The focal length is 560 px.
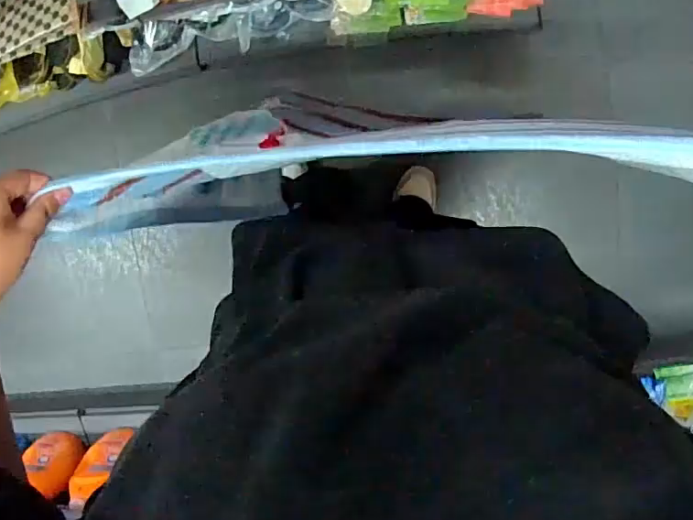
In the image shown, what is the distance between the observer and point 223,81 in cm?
119.7

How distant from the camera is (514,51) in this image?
3.824 feet

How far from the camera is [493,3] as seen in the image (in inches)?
38.82

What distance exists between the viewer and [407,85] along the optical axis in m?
1.25

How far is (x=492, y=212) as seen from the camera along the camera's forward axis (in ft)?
4.18

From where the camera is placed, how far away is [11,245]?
0.35m

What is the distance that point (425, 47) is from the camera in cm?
114.6

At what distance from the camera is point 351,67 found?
3.879ft
